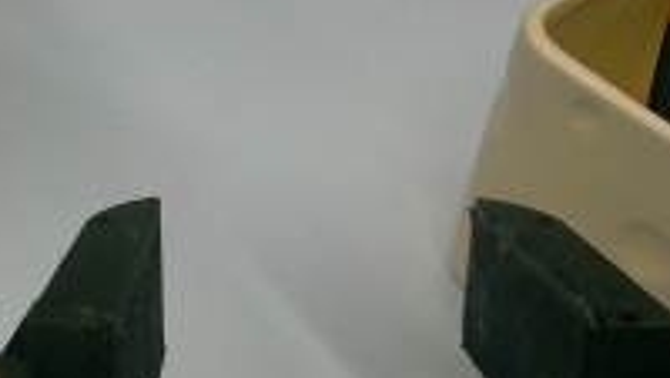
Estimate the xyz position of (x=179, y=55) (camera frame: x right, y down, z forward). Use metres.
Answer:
(-0.074, -0.063, 0.339)

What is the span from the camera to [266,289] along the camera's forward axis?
260mm

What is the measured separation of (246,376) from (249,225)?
6.3 cm

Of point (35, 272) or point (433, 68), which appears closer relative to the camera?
point (35, 272)

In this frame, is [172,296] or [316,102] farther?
[316,102]

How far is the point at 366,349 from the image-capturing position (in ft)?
0.81

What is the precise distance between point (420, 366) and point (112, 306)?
7.40 inches

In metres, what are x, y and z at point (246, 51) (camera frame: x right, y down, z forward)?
(-0.043, -0.065, 0.343)

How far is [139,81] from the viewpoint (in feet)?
1.07

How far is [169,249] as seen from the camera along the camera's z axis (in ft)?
0.88

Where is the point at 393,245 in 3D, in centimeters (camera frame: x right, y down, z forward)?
(2.1, 2.1, 27.6)

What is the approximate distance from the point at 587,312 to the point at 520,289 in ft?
0.04

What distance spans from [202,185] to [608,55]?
0.15 meters

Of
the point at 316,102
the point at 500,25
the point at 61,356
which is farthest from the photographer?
the point at 500,25

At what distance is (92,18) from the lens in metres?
0.35

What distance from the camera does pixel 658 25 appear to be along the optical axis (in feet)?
0.78

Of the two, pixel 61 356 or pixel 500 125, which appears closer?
pixel 61 356

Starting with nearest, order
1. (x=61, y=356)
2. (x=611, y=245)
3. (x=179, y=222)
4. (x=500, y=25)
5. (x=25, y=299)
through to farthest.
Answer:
(x=61, y=356)
(x=611, y=245)
(x=25, y=299)
(x=179, y=222)
(x=500, y=25)

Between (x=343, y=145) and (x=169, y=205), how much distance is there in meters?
0.08

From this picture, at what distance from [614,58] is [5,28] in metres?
0.27

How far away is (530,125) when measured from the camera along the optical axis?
0.635ft

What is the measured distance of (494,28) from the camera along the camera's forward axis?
36.6 centimetres

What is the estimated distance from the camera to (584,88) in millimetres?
175
